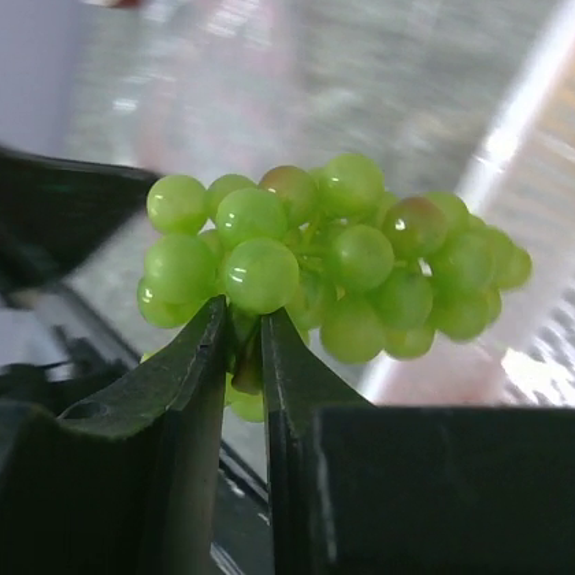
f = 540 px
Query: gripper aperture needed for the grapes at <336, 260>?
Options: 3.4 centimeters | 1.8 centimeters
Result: 1.8 centimeters
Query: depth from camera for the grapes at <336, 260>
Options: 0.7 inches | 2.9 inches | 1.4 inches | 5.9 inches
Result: 5.9 inches
